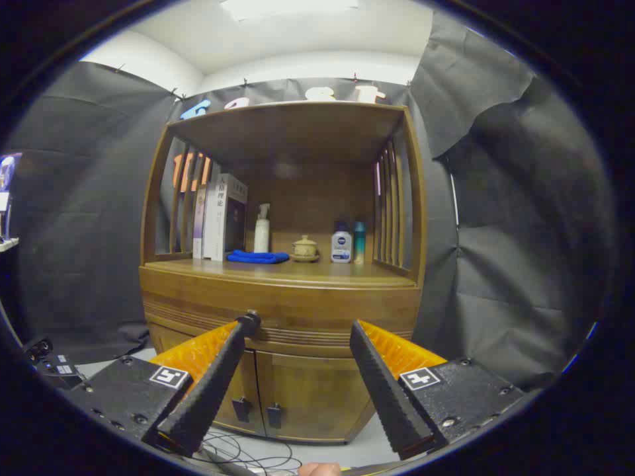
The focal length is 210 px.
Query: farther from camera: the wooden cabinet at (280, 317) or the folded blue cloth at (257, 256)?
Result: It would be the folded blue cloth.
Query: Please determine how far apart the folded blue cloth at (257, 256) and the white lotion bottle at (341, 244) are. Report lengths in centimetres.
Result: approx 24.9 cm
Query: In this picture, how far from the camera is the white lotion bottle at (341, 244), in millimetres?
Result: Maybe 632 mm.
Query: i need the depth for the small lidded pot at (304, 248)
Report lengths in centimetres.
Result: It's roughly 59.4 cm from the lens.
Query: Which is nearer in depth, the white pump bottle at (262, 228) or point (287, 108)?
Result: Point (287, 108) sits closer.
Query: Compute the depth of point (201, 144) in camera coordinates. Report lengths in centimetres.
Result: Point (201, 144) sits about 47.5 cm away.
